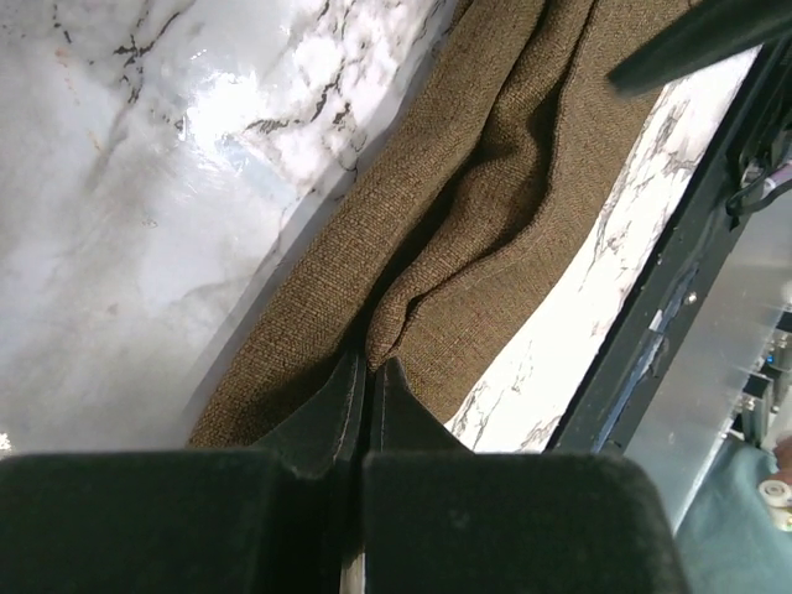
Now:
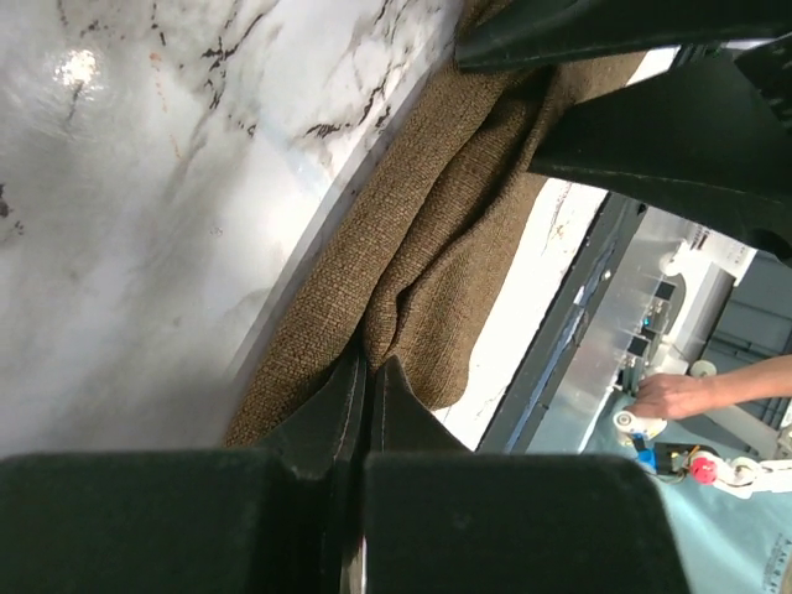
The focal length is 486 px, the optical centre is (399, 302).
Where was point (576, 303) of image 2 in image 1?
[652, 329]
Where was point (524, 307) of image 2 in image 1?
[572, 328]
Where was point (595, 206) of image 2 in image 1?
[663, 218]
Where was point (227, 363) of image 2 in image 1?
[177, 354]
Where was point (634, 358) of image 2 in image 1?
[751, 399]
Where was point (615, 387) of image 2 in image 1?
[732, 434]
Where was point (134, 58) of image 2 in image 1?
[38, 55]
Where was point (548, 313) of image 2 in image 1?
[612, 338]
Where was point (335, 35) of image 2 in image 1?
[270, 31]
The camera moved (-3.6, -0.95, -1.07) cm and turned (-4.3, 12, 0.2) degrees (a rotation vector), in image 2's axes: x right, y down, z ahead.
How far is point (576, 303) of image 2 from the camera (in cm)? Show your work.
Same point in image 1: (652, 329)
Lens distortion: small
Without the rotation = (652, 329) rotated by (4.3, -12, -0.2) degrees = (534, 291)
Parallax in x = 534 − 576 = -42 px
Pixels from centre = 534 − 399 = 135 px
Depth = (focal length × move right − pixels from centre × move ahead) ÷ parallax = (486 × (-3.6) − 135 × (-1.07)) ÷ (-42) = (-1749.6 − (-144.45)) ÷ (-42) = -1605.15 ÷ (-42) = 38.2 cm
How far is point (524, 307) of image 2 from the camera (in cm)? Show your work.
Same point in image 1: (572, 328)
Lens distortion: small
Without the rotation = (572, 328) rotated by (4.3, -12, -0.2) degrees = (464, 291)
Parallax in x = 464 − 524 = -60 px
Pixels from centre = 464 − 399 = 65 px
Depth = (focal length × move right − pixels from centre × move ahead) ÷ parallax = (486 × (-3.6) − 65 × (-1.07)) ÷ (-60) = (-1749.6 − (-69.55)) ÷ (-60) = -1680.05 ÷ (-60) = 28.0 cm
